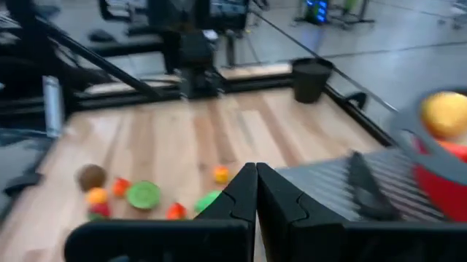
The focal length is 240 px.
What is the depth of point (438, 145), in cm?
19.2
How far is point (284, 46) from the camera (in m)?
3.803
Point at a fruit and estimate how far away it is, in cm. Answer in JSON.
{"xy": [143, 192], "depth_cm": 38.9}
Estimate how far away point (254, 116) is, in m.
0.624
